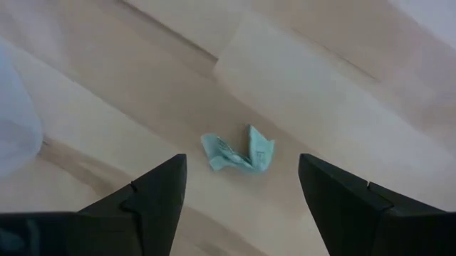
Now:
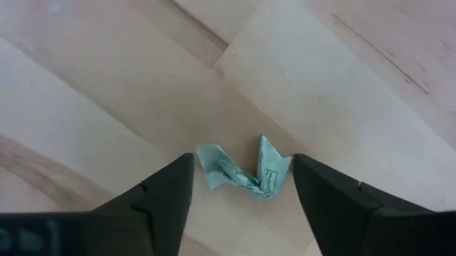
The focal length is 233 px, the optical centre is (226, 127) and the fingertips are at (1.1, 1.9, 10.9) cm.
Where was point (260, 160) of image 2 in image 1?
[250, 143]
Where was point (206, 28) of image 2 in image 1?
[199, 48]
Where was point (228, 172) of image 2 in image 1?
[226, 154]
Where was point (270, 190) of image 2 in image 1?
[258, 165]
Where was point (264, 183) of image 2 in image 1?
[255, 161]
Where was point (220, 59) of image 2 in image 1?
[213, 70]
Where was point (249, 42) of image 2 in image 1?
[232, 56]
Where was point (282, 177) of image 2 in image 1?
[269, 156]
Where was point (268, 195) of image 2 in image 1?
[257, 169]
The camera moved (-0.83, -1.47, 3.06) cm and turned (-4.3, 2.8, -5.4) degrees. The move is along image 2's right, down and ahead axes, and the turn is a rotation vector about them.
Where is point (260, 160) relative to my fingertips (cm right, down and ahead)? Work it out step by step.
Same point in image 1: (250, 143)
Lens distortion: small
With the camera's turn undone = (250, 143) rotated by (4.3, -2.8, 5.4) degrees = (238, 127)
Parallax in y = 127 - 160 = -33 px
Pixels from centre = 127 - 127 = 0 px
Depth = (focal length × move down - pixels from centre × move ahead) / parallax = (233 × (-1.47) - 0 × 3.06) / (-33) = (-342.51 - 0) / (-33) = -342.51 / (-33) = 10.4 cm
Right of the camera = (x - centre x) × depth / focal length = (260 - 226) × 10.4 / 233 = 1.5 cm
Down from the camera = (y - centre y) × depth / focal length = (160 - 127) × 10.4 / 233 = 1.5 cm
Offset = (right, down, depth) - fingertips = (1.5, 1.5, 10.4) - (1.1, 1.9, 10.9) = (0.4, -0.4, -0.5) cm
Is that point where the fingertips would close? yes
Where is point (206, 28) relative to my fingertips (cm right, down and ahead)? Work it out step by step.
Same point in image 1: (199, 48)
Lens distortion: small, but the parallax is too slight for a reliable depth
Depth by eye ≈ 9.2 cm
Right of the camera = (x - centre x) × depth / focal length = (206 - 226) × 9.2 / 233 = -0.8 cm
Down from the camera = (y - centre y) × depth / focal length = (28 - 127) × 9.2 / 233 = -3.9 cm
Offset = (right, down, depth) - fingertips = (-0.8, -3.9, 9.2) - (1.1, 1.9, 10.9) = (-1.9, -5.8, -1.7) cm
Is that point where the fingertips would close? no
